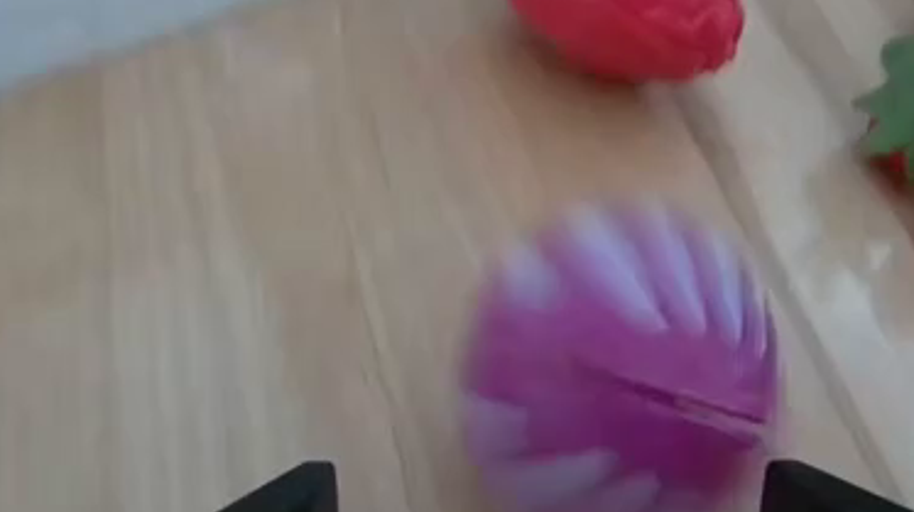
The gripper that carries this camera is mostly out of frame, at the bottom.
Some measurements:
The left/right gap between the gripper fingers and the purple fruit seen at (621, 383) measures 1 centimeter right.
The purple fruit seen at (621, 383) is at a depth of 12 centimeters.
